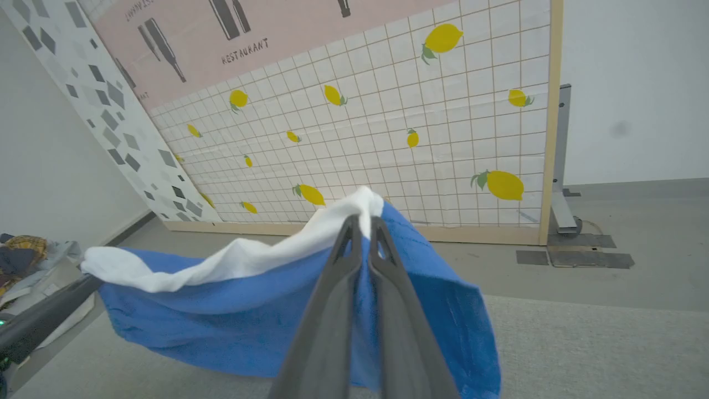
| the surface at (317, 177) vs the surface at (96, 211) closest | surface at (317, 177) |
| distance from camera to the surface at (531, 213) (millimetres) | 671 |
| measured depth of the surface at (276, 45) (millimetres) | 667 |
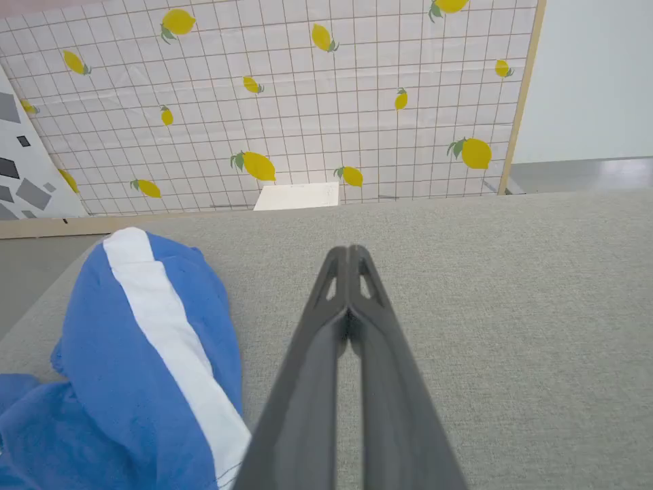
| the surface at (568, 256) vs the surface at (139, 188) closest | surface at (568, 256) |
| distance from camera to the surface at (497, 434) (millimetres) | 191 |
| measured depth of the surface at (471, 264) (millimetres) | 303 |
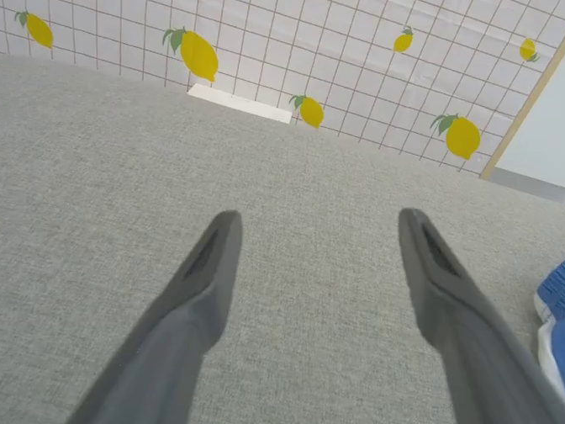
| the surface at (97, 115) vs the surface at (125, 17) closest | surface at (97, 115) |
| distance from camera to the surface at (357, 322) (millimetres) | 208 |
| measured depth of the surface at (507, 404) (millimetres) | 60 |
